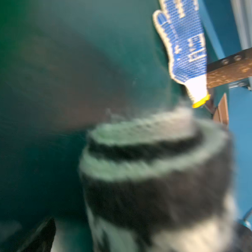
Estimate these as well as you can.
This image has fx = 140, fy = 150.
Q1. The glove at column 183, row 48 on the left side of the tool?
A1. no

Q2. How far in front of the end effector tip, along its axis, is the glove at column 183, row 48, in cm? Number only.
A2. 18.9

